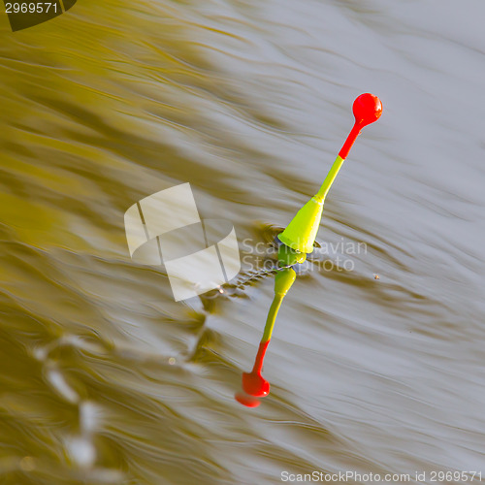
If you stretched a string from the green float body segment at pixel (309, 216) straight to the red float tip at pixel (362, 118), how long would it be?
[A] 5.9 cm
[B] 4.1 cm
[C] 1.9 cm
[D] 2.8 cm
[B] 4.1 cm

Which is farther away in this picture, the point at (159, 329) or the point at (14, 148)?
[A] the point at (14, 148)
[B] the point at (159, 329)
[A] the point at (14, 148)

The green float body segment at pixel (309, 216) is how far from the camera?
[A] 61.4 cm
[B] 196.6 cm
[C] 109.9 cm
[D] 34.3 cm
[D] 34.3 cm

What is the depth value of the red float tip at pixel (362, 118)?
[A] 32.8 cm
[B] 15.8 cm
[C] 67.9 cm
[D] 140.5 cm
[A] 32.8 cm

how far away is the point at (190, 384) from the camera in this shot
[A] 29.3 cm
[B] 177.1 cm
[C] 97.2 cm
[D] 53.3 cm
[A] 29.3 cm

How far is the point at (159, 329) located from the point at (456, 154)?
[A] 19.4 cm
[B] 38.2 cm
[A] 19.4 cm

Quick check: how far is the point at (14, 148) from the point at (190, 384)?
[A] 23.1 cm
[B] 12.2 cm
[B] 12.2 cm

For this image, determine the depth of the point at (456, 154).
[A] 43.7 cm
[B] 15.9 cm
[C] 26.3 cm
[A] 43.7 cm

